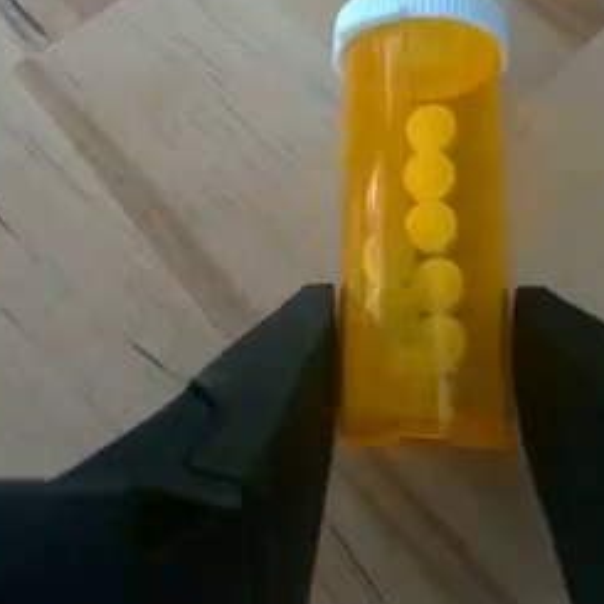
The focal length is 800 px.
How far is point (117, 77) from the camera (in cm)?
14.0
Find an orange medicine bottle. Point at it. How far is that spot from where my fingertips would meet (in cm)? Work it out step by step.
Where the fingertips would meet: pixel (439, 325), depth ≈ 11.0 cm
Orange medicine bottle: pixel (422, 28), depth ≈ 10.8 cm
Ahead = object depth - fingertip depth = 10.8 - 11.0 = -0.2 cm
Right of the fingertips ≈ -0.2 cm
Down from the fingertips ≈ -4.0 cm
Total distance = √(ahead² + right² + down²) = √((-0.2)² + (-0.2)² + (-4.0)²) = 4.0 cm
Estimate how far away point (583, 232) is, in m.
0.124
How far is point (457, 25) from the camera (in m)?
0.108
